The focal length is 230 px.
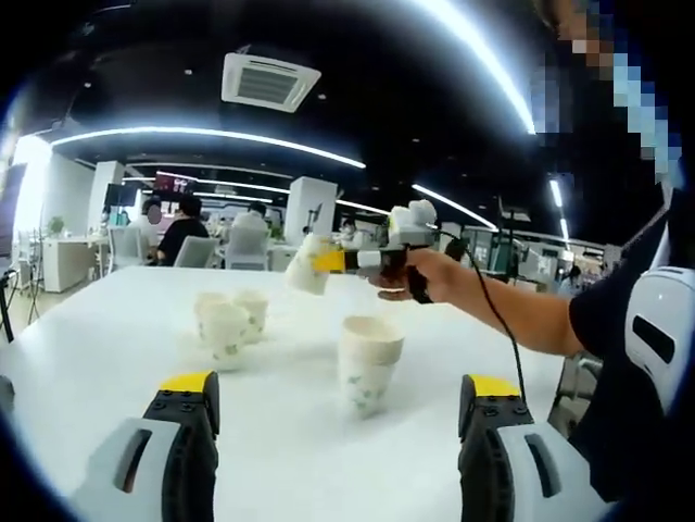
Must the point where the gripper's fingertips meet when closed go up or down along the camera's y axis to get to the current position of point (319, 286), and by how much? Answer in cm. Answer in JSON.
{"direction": "up", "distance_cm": 2.9}

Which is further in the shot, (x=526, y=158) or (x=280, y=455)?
(x=526, y=158)

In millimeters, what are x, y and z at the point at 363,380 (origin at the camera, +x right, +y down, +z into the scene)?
(20, 110, 218)

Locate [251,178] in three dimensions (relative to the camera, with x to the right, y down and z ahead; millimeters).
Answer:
(-2320, -2345, 5112)

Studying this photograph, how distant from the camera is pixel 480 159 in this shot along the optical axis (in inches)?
112.63

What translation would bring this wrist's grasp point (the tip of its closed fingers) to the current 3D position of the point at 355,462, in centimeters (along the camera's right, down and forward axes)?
(1.4, 12.7, 3.6)

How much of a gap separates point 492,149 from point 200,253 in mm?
3805

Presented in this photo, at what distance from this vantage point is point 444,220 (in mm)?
5149

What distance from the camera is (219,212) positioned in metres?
4.961

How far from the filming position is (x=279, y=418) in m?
0.211

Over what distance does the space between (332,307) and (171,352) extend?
47.2cm

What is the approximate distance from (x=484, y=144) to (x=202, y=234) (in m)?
3.642

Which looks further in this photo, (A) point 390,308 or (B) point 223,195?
(B) point 223,195

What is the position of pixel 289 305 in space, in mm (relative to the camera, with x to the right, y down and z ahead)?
(-156, 93, 641)

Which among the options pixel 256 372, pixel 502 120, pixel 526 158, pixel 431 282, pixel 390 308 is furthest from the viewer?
pixel 526 158

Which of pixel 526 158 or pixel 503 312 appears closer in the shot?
pixel 503 312

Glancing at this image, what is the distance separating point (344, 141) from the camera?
3.338 metres

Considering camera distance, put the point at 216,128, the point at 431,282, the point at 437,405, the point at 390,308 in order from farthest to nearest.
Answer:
the point at 216,128 → the point at 390,308 → the point at 431,282 → the point at 437,405

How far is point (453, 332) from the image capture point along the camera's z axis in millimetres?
557

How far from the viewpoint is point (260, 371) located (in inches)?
11.63

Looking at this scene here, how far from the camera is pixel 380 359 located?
0.211 meters

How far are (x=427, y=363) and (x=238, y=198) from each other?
5.825 metres

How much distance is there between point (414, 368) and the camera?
1.183 feet

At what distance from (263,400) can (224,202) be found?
19.194 feet

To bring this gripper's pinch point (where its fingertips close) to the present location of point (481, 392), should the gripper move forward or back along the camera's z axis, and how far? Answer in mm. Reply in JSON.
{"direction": "back", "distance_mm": 43}

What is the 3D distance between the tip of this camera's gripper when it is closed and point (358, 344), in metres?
0.092

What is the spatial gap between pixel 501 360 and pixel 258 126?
13.011 feet
